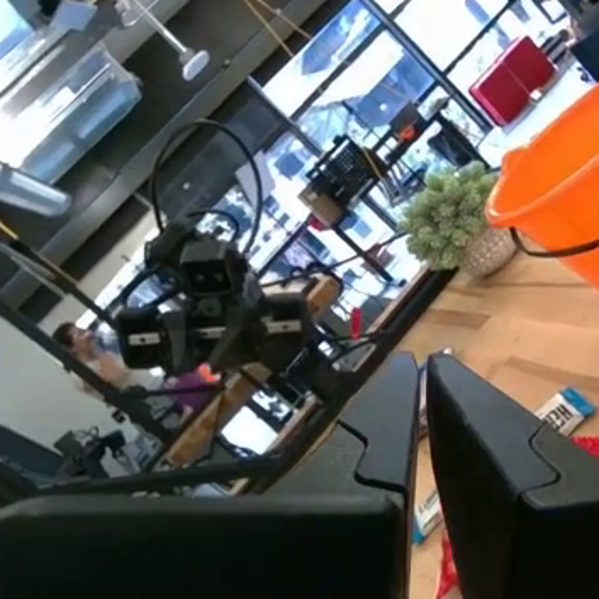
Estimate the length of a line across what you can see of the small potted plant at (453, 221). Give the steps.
Physical size ≈ 12.7 cm
Edge pixels: (441, 172), (466, 270)
Apparent size = sqrt((466 - 441)^2 + (270 - 172)^2) = 101 px
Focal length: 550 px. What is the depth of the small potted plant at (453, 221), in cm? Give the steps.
Depth = focal length * physical size / apparent size = 550 * 12.7 / 101 = 69.2 cm
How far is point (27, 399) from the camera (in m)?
3.673
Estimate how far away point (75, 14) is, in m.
3.086
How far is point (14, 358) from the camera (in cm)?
368.7
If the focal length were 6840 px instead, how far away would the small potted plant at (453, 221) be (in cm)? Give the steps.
Depth = focal length * physical size / apparent size = 6840 * 12.7 / 101 = 860.1 cm
